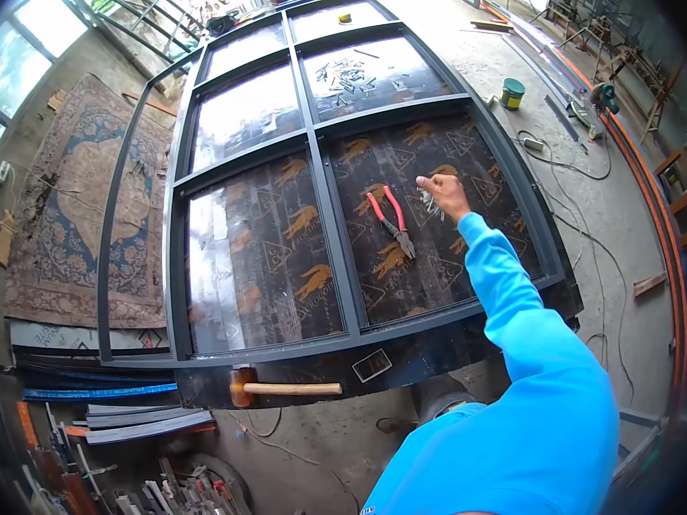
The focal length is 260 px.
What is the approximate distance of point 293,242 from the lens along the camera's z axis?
2.228ft

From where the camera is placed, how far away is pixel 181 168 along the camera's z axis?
2.667 ft

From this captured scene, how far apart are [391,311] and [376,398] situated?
3.296 feet

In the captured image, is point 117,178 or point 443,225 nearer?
point 443,225

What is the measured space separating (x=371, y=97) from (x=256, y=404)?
990mm

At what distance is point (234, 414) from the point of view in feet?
4.36

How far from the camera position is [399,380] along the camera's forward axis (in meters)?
0.55

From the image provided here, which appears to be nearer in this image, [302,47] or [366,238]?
[366,238]

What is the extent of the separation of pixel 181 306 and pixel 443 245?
0.75m

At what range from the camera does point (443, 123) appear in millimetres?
680

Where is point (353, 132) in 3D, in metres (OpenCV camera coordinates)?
(0.032, -0.373, 0.724)

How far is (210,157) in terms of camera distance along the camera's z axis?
6.293 ft

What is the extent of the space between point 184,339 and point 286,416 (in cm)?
91.9

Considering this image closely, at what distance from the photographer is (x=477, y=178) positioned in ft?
2.03

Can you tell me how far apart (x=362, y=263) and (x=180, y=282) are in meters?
0.55

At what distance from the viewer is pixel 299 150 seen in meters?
0.75

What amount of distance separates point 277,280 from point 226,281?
0.536 feet

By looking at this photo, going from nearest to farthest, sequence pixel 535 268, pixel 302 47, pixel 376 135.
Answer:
pixel 535 268 → pixel 376 135 → pixel 302 47

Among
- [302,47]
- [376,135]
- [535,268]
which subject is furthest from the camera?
[302,47]

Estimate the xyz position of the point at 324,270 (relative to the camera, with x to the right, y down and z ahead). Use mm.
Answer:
(-47, 32, 645)

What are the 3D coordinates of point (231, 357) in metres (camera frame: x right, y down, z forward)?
(-0.296, 0.269, 0.624)

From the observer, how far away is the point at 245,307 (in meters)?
0.66
